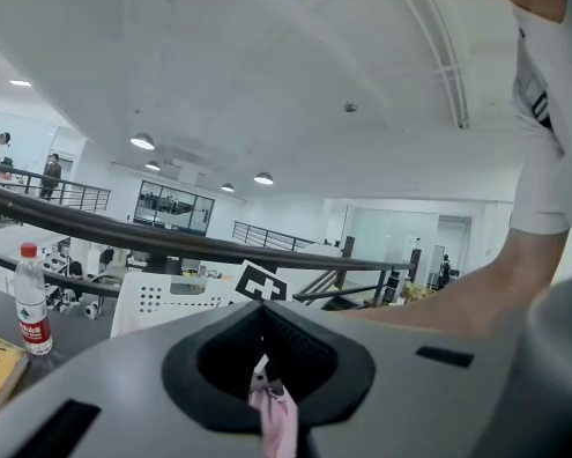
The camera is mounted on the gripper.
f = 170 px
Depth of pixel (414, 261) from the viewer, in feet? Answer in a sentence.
The picture puts pixel (414, 261) at a depth of 8.2 feet.

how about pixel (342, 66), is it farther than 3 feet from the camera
yes

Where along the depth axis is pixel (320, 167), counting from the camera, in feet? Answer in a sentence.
In camera coordinates, pixel (320, 167) has a depth of 13.5 feet.

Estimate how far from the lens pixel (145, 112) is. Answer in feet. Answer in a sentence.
Relative to the camera, pixel (145, 112) sits at a depth of 9.0 feet.

